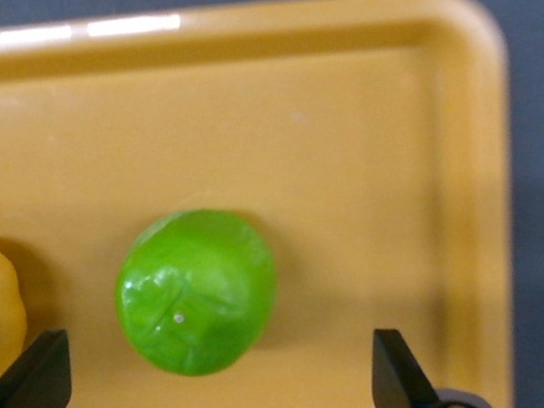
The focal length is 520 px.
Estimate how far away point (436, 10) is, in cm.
23.4
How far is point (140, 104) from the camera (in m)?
0.280
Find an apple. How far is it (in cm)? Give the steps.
Position in the image: (195, 291)
Edge pixels: (137, 350), (255, 232)
Apparent size = √((255 - 137)² + (350 - 232)²) = 167 px
Real size ≈ 7.7 cm
Depth = focal length × real size / apparent size = 520 × 7.7 / 167 = 24.0 cm
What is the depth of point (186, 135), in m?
0.280
